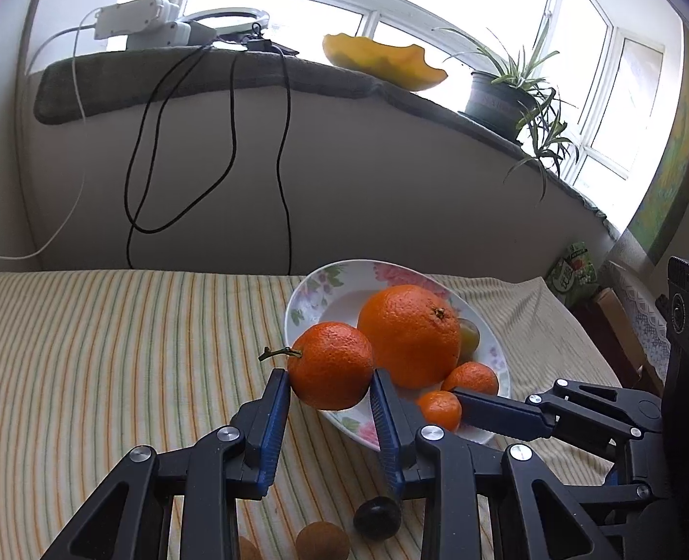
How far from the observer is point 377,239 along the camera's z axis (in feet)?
1.558

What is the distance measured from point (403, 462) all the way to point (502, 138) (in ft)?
1.707

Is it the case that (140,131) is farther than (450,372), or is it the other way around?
(140,131)

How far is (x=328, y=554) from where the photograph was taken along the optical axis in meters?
0.092

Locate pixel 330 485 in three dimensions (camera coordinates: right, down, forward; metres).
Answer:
(-0.006, 0.114, 0.138)

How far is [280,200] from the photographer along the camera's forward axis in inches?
14.71

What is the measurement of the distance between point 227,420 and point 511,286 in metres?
0.406

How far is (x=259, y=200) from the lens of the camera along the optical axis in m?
0.361

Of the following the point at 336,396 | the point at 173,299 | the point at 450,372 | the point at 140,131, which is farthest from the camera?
the point at 140,131

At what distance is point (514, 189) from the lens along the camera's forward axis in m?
0.498

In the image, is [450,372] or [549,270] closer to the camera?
[450,372]

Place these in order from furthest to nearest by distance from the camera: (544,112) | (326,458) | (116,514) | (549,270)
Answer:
1. (549,270)
2. (544,112)
3. (326,458)
4. (116,514)

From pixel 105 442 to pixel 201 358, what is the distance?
0.286ft

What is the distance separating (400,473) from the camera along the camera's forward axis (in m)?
0.067

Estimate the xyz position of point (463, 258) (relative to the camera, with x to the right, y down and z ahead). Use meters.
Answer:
(0.242, -0.046, 0.578)

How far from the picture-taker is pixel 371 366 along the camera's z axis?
113 mm

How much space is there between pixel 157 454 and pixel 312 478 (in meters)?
0.105

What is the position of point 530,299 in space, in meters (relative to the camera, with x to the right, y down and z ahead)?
(0.275, 0.024, 0.379)

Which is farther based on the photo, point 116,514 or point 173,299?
point 173,299

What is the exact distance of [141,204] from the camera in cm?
26.5

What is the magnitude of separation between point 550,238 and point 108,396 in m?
0.880

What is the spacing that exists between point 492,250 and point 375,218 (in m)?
0.313

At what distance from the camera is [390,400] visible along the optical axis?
0.093 meters
